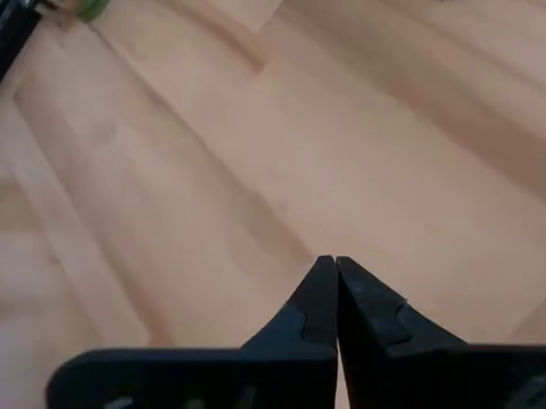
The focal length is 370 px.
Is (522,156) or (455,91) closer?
(522,156)

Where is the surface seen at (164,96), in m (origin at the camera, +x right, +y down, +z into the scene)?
(-0.097, -0.098, 0.341)

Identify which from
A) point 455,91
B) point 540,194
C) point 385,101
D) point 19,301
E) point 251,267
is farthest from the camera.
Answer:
point 19,301

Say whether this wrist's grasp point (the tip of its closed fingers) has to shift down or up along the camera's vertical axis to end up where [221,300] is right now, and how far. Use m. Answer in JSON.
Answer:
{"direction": "down", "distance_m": 0.050}

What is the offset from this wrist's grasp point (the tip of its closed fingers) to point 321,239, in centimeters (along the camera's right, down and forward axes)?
(1.3, 0.3, 13.4)

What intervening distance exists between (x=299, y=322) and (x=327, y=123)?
20.8 cm

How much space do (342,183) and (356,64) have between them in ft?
0.279

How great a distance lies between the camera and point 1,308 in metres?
0.401

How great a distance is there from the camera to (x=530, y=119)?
0.194 metres

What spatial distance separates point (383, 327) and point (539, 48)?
21.9cm

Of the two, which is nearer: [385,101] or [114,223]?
[385,101]

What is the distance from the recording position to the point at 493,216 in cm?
19.5

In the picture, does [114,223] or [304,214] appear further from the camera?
[114,223]

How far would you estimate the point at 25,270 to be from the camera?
39.4 cm

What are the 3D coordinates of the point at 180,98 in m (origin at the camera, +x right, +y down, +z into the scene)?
(-0.080, -0.093, 0.331)

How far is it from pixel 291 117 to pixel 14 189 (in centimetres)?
34.5

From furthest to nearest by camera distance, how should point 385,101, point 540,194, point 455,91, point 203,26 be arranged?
point 203,26 → point 385,101 → point 455,91 → point 540,194

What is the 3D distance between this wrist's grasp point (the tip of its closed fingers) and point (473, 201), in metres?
0.135

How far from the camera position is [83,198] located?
370mm

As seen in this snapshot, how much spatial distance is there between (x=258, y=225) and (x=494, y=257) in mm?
151

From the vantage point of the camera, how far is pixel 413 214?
8.51 inches

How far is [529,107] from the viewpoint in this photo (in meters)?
0.196

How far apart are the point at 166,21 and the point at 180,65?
0.057m

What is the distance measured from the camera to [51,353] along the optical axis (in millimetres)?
350

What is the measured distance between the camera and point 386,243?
0.221 meters

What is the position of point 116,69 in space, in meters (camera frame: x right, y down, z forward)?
(-0.155, -0.135, 0.383)

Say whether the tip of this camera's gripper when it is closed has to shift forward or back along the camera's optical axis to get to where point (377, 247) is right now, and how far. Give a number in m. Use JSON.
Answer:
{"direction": "forward", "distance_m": 0.115}
